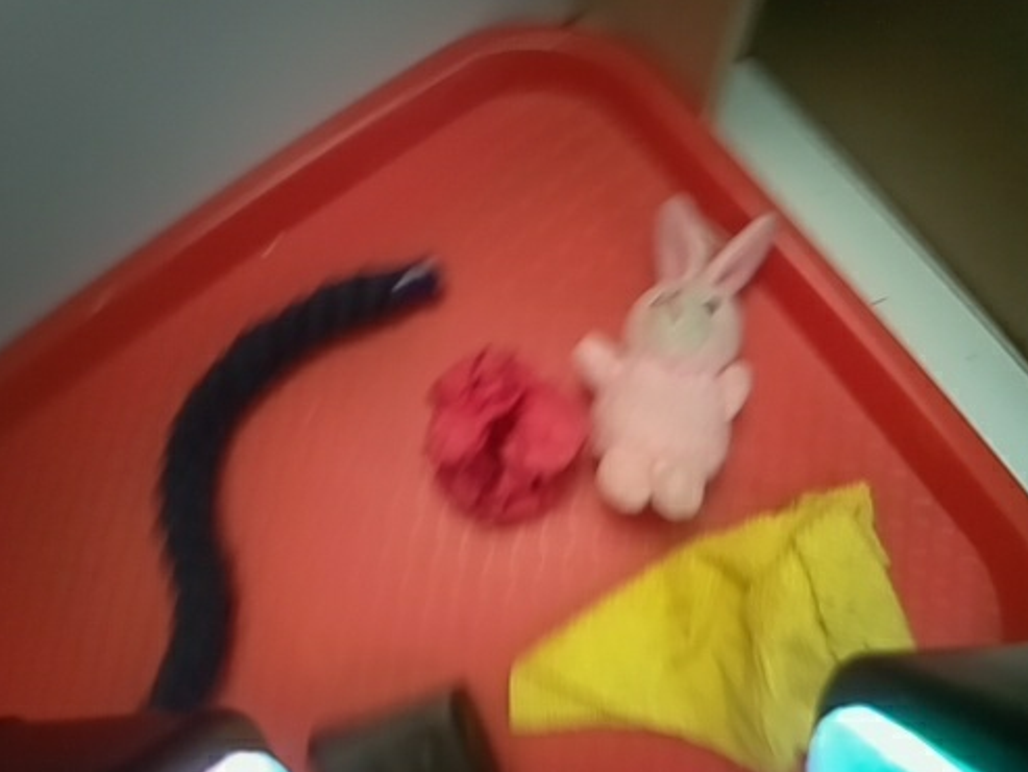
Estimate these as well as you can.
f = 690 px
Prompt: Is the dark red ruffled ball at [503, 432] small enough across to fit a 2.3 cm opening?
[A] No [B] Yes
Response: A

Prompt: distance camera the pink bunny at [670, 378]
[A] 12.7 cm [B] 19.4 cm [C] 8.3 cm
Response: B

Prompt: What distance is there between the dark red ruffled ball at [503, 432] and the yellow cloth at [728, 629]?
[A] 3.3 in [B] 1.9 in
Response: A

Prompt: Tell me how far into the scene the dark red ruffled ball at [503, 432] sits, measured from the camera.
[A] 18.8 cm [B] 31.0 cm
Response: A

